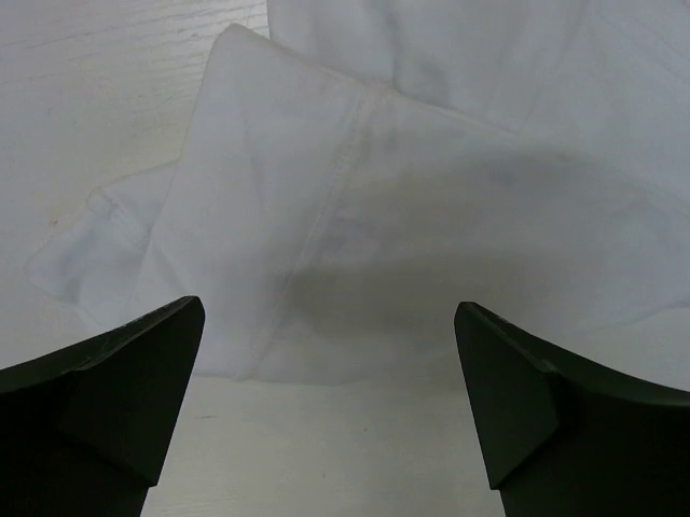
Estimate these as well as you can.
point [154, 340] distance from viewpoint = 4.5 inches.
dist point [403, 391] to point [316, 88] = 7.0 inches.
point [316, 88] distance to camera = 7.8 inches.
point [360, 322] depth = 9.4 inches.
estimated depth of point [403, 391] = 10.0 inches.
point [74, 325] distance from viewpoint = 10.1 inches.
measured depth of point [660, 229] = 8.3 inches.
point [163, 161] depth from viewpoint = 8.6 inches.
